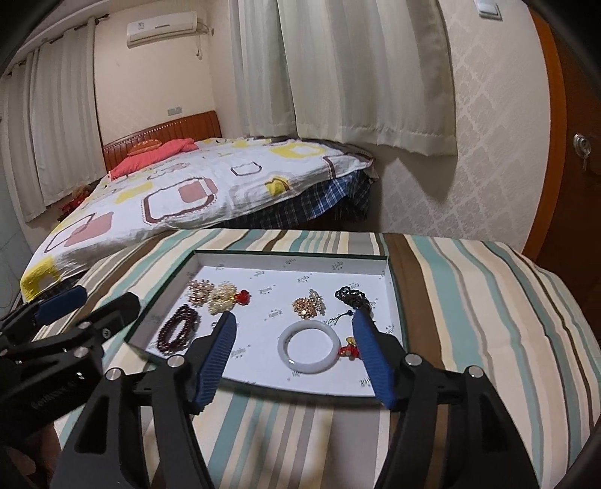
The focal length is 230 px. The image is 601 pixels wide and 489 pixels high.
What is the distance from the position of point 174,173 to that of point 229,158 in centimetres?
27.5

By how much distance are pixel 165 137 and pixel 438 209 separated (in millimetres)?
2624

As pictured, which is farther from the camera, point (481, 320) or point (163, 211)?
point (163, 211)

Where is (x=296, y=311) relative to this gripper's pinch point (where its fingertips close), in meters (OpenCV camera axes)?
(0.003, 0.034, 0.171)

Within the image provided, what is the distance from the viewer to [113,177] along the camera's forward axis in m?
1.541

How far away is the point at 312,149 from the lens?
0.971 m

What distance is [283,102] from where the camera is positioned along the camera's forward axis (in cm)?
110.7

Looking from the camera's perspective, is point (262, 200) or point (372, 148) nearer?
point (262, 200)

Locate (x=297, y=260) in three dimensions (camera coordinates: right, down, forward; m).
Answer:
(0.006, 0.003, 0.357)

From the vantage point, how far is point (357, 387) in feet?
0.669

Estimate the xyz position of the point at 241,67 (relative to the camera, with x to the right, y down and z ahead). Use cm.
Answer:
(-38.2, -139.6, 122.6)

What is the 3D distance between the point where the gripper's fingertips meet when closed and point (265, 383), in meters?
0.135

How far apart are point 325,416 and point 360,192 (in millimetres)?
979

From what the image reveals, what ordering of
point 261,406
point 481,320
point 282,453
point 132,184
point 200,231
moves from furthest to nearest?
point 132,184 → point 200,231 → point 481,320 → point 261,406 → point 282,453

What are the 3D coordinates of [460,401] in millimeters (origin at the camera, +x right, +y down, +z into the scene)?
(57, 49, 51)

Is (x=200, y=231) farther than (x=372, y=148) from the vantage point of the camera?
No

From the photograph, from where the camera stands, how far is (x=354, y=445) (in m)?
0.154

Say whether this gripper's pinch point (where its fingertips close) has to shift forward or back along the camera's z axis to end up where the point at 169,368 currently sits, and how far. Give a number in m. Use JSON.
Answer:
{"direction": "back", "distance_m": 0.063}

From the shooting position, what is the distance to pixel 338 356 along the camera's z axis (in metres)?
0.238

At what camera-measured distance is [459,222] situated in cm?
68.6

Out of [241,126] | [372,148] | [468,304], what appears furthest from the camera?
[241,126]

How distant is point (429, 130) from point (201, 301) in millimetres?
781

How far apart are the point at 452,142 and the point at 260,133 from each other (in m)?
1.164

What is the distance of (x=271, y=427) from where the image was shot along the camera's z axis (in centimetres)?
17.7

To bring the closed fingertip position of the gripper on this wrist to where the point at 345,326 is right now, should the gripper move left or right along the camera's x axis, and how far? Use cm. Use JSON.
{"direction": "right", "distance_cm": 6.3}

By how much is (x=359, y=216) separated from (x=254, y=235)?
0.700 m

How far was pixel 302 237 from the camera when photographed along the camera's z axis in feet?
1.597
